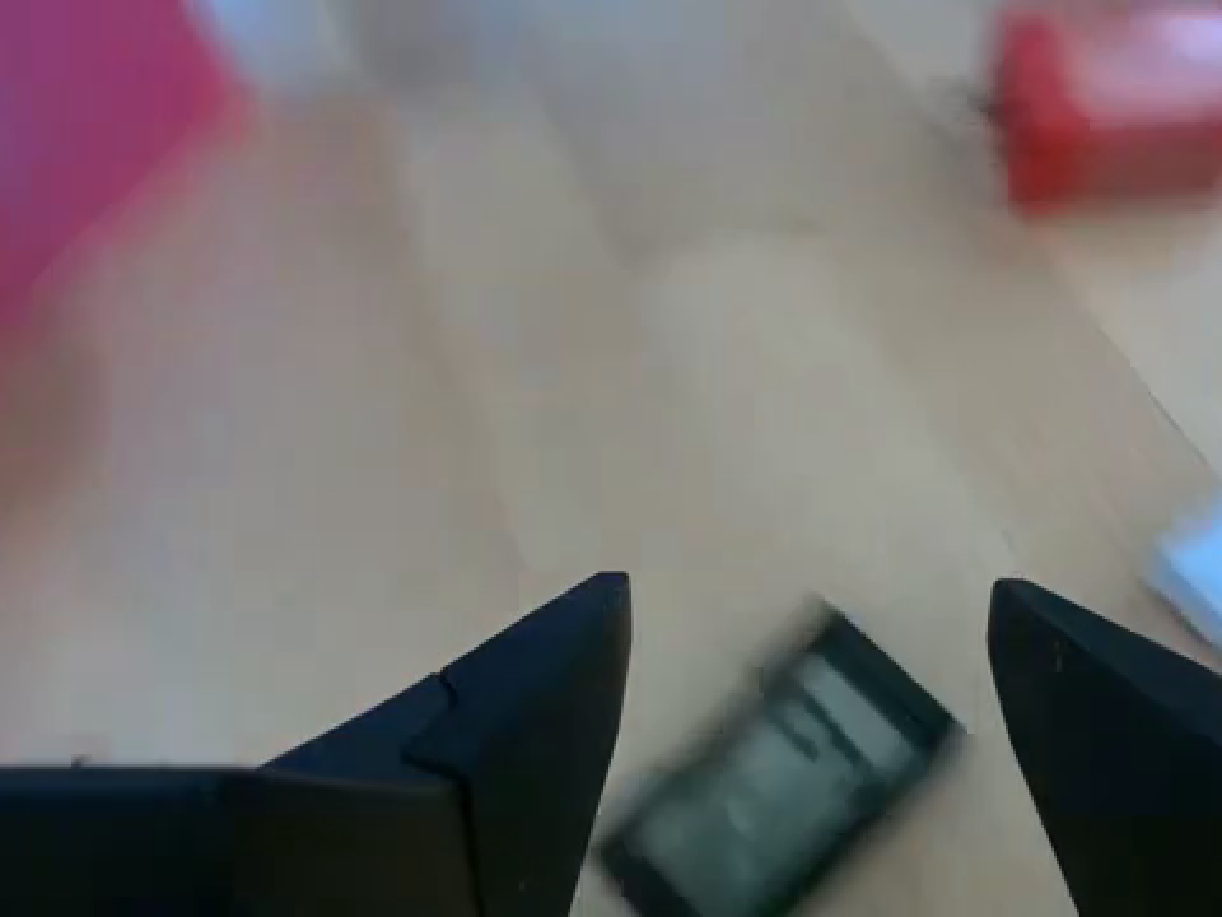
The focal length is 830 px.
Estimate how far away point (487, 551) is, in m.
0.184
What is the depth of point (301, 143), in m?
0.249
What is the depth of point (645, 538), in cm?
18.1
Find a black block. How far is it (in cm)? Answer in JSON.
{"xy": [782, 783], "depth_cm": 14.6}
